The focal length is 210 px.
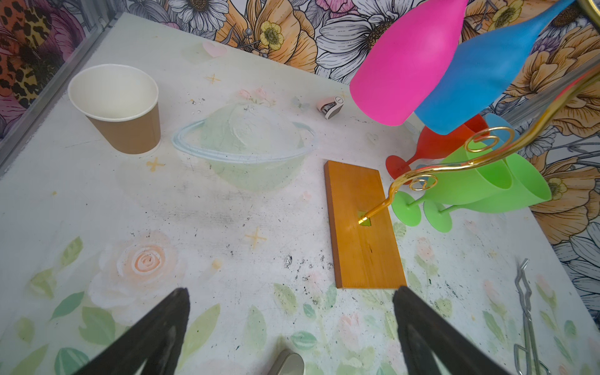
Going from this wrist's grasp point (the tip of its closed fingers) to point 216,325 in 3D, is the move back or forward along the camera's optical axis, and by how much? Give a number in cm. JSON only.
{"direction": "forward", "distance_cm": 16.3}

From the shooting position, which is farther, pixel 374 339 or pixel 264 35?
pixel 264 35

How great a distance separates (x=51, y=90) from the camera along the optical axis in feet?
1.196

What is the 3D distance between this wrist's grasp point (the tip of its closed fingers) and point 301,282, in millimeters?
236

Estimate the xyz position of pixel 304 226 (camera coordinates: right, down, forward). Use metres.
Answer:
(0.020, 0.072, 0.355)

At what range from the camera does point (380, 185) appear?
426 mm

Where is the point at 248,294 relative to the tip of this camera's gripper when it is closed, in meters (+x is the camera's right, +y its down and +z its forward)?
(-0.058, 0.092, 0.189)

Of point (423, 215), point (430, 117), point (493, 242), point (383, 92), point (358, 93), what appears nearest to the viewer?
point (383, 92)

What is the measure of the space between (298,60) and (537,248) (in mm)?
760

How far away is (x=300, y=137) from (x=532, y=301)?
0.586m

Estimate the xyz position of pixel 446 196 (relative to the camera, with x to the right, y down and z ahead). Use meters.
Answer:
(0.253, 0.025, 0.345)

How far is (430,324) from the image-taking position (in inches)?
2.94

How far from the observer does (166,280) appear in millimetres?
261

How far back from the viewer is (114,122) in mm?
242

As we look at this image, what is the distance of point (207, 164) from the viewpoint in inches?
13.76

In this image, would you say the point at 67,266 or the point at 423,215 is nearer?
the point at 67,266

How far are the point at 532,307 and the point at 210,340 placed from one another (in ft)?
2.053

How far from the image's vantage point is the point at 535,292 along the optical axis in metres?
0.459

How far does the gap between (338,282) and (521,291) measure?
437 millimetres

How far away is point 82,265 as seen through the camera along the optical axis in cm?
24.2

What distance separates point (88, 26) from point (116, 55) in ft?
0.479

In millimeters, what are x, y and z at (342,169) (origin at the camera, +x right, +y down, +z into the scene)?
(99, -21, 413)

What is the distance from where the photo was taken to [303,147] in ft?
1.426

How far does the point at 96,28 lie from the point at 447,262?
860 millimetres

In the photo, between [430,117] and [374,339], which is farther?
[374,339]

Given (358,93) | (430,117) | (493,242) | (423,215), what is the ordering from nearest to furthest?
1. (358,93)
2. (430,117)
3. (423,215)
4. (493,242)

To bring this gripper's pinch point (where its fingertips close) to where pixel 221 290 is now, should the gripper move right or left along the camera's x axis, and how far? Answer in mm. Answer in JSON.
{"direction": "left", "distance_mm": 92}
